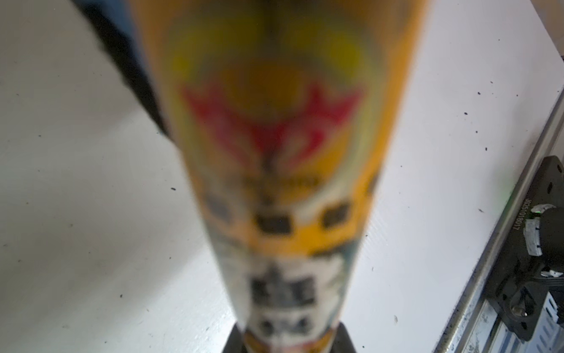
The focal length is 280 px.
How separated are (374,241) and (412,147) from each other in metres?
0.090

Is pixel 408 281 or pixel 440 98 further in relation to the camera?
pixel 440 98

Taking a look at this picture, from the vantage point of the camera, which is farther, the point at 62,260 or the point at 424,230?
the point at 424,230

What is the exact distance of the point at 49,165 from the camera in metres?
0.153

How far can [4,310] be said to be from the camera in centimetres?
14.1

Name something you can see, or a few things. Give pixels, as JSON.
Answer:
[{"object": "sickle", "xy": [280, 141]}]

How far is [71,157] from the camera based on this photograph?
0.157 metres

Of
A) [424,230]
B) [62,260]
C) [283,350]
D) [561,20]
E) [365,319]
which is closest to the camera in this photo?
[283,350]

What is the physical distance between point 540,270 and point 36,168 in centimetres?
42.4

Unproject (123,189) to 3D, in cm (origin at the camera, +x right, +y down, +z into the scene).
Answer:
(-9.0, 0.7, 16.5)

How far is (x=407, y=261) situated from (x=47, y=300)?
0.243m

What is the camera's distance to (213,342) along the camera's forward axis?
174mm

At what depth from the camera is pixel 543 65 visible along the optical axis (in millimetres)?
357

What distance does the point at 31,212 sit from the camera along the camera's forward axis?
148mm

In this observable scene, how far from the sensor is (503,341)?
26.8cm

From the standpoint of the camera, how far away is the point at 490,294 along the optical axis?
265mm

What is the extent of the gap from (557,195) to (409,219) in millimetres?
226

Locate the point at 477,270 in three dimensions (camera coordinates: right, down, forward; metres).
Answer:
(0.189, 0.085, 0.269)
